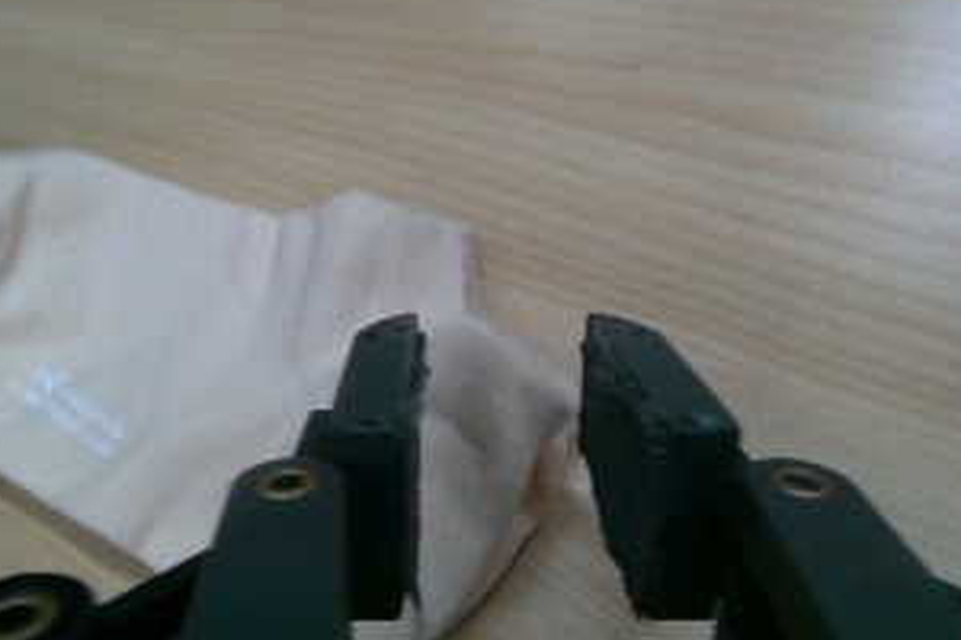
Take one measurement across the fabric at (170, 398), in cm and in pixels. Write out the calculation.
True size: about 8.6 cm
Edge pixels: (95, 529), (276, 216)
Size in pixels = sqrt((276 - 95)^2 + (529 - 216)^2) = 362 px
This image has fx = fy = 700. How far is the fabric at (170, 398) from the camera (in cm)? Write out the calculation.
Depth = focal length * true size / size in pixels = 700 * 8.6 / 362 = 16.6 cm
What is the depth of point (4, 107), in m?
0.249
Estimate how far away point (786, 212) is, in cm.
15.8
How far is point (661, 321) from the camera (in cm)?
14.8
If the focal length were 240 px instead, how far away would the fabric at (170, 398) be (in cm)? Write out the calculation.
Depth = focal length * true size / size in pixels = 240 * 8.6 / 362 = 5.7 cm
